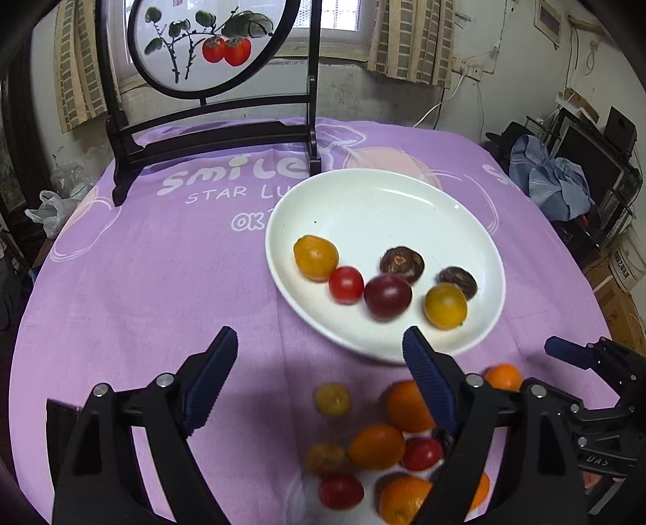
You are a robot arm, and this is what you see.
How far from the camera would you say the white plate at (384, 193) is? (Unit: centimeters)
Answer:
31.4 cm
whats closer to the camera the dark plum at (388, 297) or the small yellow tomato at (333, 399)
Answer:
The small yellow tomato
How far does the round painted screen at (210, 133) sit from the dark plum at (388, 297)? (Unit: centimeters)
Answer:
37.4 cm
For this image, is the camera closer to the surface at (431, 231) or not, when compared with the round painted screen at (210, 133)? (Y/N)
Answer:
Y
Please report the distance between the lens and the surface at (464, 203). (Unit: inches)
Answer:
12.8 in
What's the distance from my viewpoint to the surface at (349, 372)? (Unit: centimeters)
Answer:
18.5 cm
